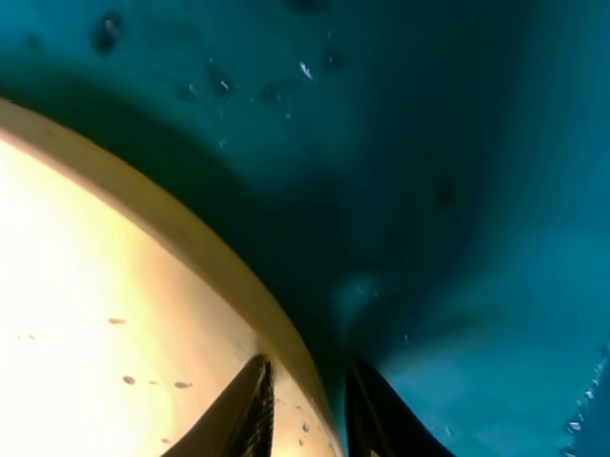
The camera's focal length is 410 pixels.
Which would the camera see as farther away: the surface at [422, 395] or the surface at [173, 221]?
the surface at [422, 395]
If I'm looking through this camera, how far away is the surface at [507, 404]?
~9.0 cm
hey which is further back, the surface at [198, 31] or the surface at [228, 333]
the surface at [228, 333]
